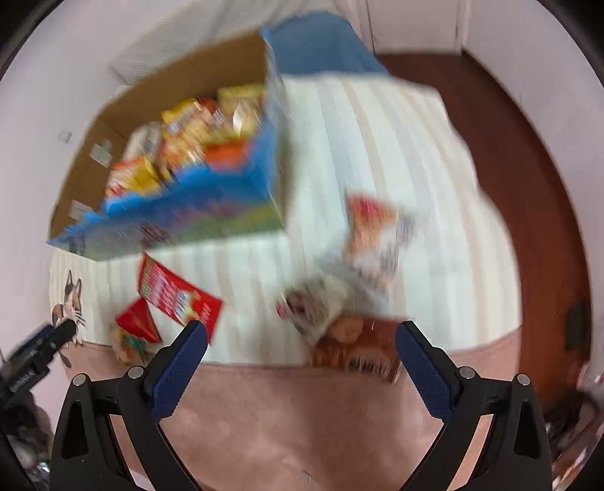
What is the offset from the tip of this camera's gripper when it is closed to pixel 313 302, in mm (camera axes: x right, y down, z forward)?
(12, 8, 83)

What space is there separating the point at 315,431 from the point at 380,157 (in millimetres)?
302

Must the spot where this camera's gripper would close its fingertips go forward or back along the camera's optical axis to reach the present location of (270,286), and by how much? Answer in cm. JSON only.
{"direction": "forward", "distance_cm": 9.4}

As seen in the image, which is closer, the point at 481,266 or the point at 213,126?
the point at 481,266

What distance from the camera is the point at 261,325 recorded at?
220mm

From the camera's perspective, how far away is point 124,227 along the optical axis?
16.5 centimetres

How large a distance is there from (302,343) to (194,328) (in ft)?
0.454

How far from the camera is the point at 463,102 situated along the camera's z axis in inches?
34.29

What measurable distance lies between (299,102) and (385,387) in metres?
0.350

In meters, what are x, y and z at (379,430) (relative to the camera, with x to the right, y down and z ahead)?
(0.085, 0.188, 0.185)

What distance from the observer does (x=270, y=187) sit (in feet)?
0.534

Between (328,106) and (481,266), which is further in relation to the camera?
(328,106)

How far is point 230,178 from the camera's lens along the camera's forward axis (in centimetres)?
12.8

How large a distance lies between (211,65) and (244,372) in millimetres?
391

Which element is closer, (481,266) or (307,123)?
(481,266)

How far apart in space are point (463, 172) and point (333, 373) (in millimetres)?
266

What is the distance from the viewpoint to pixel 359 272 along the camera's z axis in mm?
207

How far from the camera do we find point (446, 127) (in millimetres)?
239

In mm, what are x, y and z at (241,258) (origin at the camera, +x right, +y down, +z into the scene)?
(-58, 5, 231)

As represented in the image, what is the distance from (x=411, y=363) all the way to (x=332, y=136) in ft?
0.783

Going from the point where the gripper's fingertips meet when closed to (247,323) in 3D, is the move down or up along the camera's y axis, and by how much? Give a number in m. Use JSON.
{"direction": "down", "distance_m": 0.033}

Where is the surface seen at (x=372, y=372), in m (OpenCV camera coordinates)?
(0.070, 0.113, 0.195)

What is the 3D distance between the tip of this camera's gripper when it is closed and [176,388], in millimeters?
79

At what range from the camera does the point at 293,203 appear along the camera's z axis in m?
0.233

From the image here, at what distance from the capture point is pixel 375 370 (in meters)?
0.194
